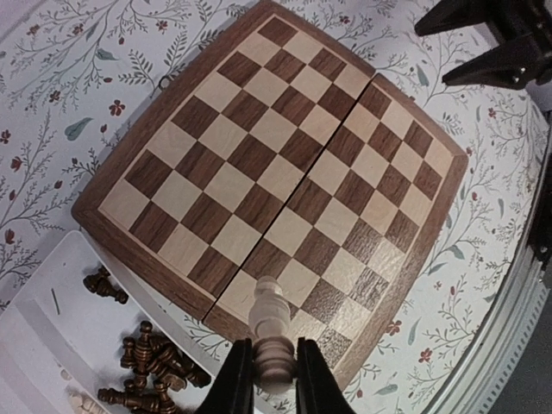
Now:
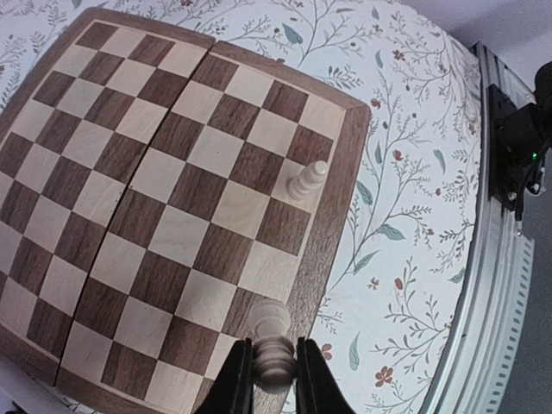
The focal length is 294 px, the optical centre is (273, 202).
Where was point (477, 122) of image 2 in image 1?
[534, 182]
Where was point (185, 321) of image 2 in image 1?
[327, 283]
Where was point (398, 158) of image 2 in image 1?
[474, 198]
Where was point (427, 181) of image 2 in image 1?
[488, 221]
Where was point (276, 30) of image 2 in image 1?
[411, 69]
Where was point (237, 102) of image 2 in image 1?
[388, 131]
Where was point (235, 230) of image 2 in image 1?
[373, 226]
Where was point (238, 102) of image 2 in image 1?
[388, 131]
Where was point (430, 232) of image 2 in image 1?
[481, 259]
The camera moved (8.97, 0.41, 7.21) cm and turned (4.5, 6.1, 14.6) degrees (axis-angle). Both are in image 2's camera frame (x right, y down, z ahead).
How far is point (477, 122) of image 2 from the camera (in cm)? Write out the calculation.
Match in image 1: (534, 182)
Lens distortion: too large to triangulate
Depth by eye ~ 30.9 cm
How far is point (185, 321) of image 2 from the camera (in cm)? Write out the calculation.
Match in image 1: (327, 283)
Lens distortion: too large to triangulate
Depth by eye ~ 16.0 cm
